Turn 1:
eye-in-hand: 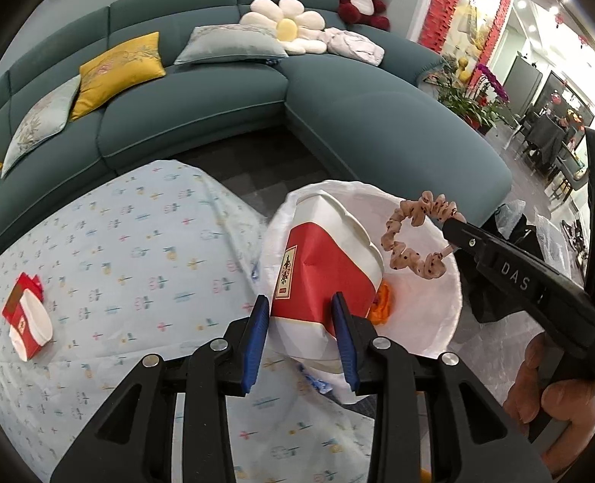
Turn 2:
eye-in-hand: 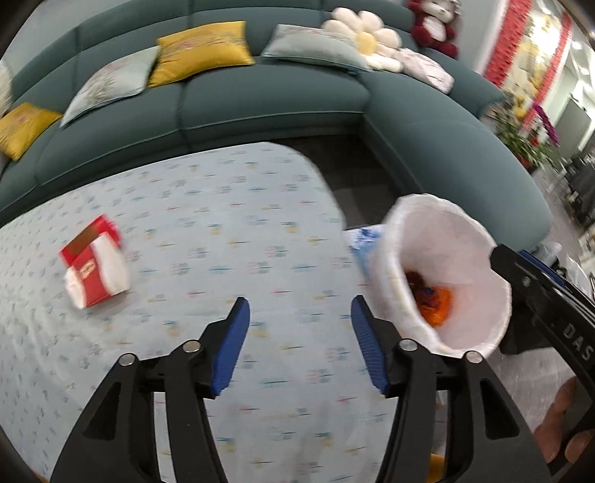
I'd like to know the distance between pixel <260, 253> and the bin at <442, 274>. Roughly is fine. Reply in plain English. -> My estimate is 36 cm.
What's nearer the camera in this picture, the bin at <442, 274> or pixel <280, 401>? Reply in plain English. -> Pixel <280, 401> is nearer the lens.
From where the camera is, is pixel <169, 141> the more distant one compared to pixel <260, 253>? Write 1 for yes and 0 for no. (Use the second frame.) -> 1
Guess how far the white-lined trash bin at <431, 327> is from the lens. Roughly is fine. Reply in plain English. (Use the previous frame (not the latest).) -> The white-lined trash bin at <431, 327> sits about 25 cm away.
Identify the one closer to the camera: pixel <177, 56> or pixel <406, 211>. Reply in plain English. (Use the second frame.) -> pixel <406, 211>
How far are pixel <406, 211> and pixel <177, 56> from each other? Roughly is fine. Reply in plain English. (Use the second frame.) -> About 99 cm, straight-line.
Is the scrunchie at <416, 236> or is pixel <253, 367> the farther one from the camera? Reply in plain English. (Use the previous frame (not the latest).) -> The scrunchie at <416, 236> is further away.
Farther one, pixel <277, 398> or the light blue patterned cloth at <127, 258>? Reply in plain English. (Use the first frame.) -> Looks like the light blue patterned cloth at <127, 258>.
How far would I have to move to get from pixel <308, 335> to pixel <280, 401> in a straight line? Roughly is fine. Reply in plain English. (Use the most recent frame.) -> Somewhere around 8 cm.
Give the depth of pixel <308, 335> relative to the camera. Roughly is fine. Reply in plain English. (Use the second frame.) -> It's 23 cm away.
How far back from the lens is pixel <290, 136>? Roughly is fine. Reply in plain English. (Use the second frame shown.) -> 83 cm.
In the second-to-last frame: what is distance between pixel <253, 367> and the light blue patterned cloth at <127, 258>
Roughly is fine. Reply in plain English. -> approx 26 cm
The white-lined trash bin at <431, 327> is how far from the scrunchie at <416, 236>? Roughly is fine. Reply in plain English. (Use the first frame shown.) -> approx 13 cm
